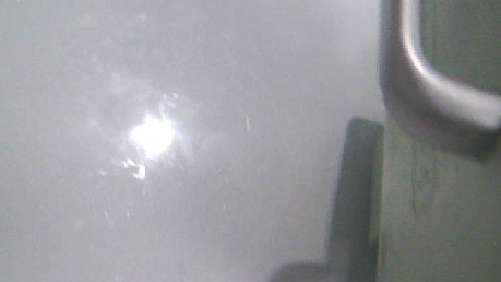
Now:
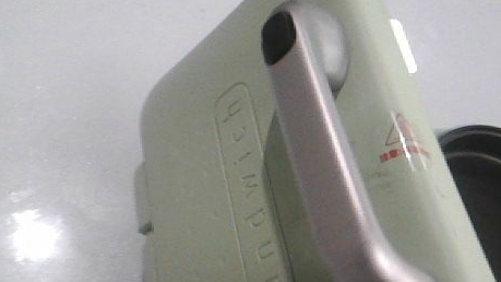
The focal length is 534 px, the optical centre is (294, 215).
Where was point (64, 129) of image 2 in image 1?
[326, 23]
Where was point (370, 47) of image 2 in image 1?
out of view
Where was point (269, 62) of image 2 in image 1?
out of view
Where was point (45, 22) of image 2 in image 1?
out of view
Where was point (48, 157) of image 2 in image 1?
[309, 43]
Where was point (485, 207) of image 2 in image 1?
out of view
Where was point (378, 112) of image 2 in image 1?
out of view
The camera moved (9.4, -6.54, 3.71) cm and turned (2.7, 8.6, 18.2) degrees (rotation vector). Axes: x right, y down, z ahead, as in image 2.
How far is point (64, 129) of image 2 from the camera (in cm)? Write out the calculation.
Match in image 1: (326, 23)
Lens distortion: small
Corrected for the turn = (326, 23) rotated by (-2.7, -8.6, -18.2) degrees = (190, 61)
Shift in x = 190 - 64 = 126 px
Pixels from centre = 190 - 294 = -104 px
Depth = (focal length * move right - pixels from centre * move ahead) / shift = (534 * 9.4 - (-104) * 3.71) / 126 = (5019.6 - (-385.84)) / 126 = 5405.44 / 126 = 42.9 cm
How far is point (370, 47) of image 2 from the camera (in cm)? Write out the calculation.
Match in image 1: out of view, so can't triangulate
Depth ≈ 19.8 cm
